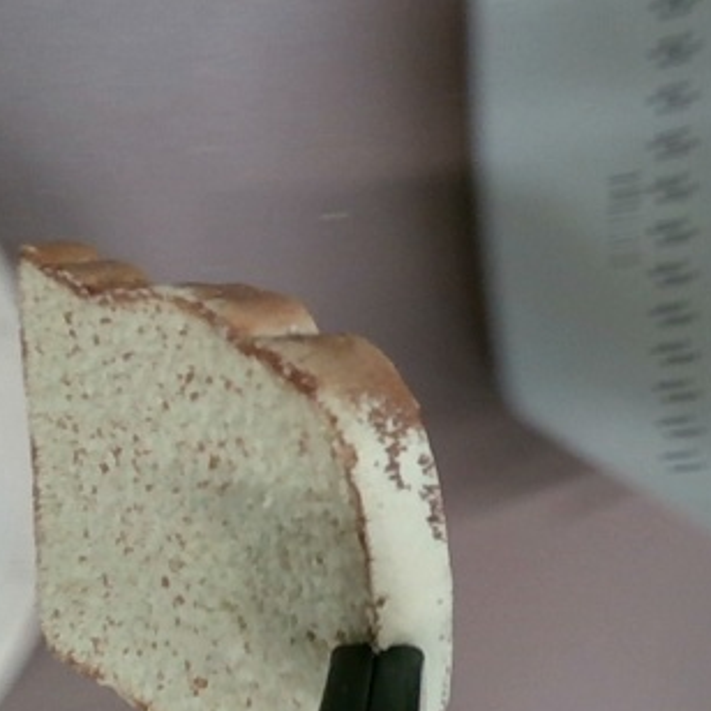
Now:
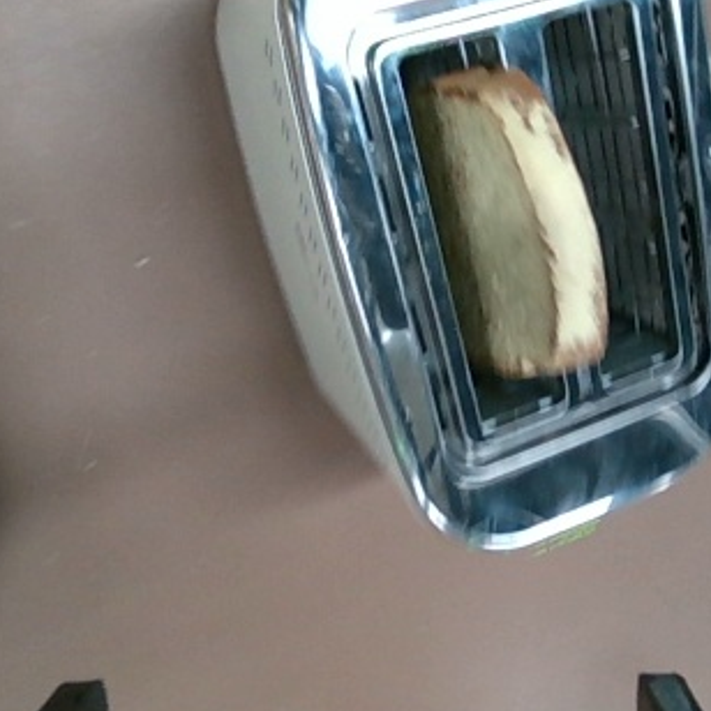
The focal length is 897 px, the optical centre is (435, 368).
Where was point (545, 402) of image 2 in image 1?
out of view
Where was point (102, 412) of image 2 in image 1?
hidden
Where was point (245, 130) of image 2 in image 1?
[502, 70]
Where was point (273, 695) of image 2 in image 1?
out of view
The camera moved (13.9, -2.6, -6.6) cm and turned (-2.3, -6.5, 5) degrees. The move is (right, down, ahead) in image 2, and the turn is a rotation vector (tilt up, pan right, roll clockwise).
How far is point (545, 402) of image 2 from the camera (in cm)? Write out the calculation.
Match in image 1: out of view, so can't triangulate
Depth ≈ 33.8 cm
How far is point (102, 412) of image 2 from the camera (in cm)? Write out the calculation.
Match in image 1: hidden, so can't triangulate
Depth ≈ 45.6 cm
